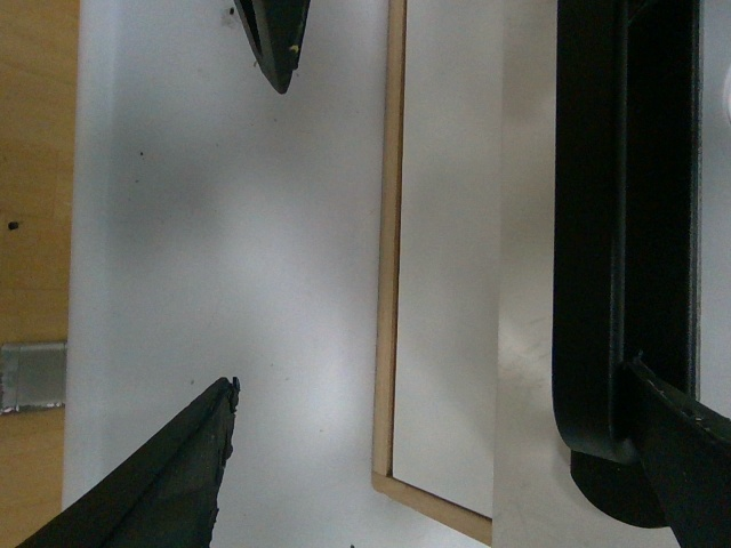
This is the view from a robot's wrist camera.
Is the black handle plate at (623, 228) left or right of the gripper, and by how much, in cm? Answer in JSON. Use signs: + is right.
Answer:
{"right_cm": 4.2}
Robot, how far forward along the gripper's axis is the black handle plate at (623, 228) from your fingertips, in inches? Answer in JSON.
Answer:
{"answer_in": 0.2}
